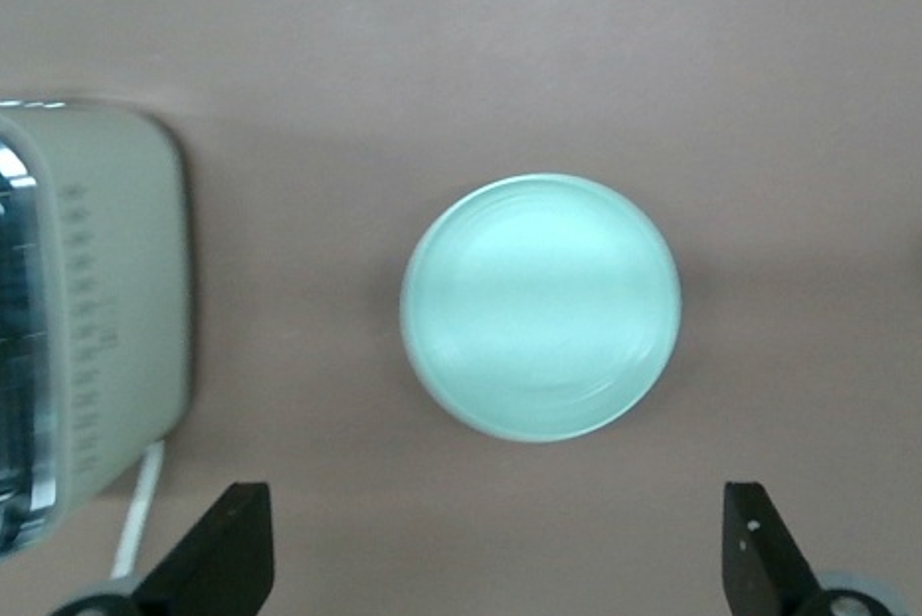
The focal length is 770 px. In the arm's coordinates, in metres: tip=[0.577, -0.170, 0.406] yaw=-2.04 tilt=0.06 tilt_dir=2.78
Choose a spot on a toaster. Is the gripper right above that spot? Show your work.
Toaster: at (48, 205)
Spot straight below the gripper: (531, 211)
Gap right in the picture ≈ -0.252 m
Gap up in the picture ≈ 0.033 m
Picture right, in the arm's axes = (cos(yaw), sin(yaw)) = (cos(-2.04), sin(-2.04)) = (-0.452, -0.892)
Picture up, in the arm's axes = (-sin(yaw), cos(yaw)) = (0.892, -0.452)
Move = gap right × picture right + gap up × picture up = -0.252 × (-0.452, -0.892) + 0.033 × (0.892, -0.452) = (0.143, 0.210) m
New position = tip + move = (0.577, -0.170) + (0.143, 0.210) = (0.720, 0.040) m
Distance to move = √(0.143² + 0.210²) = 0.254 m
Lined up (within 0.02 m)? 0.254 ≥ 0.02, so no
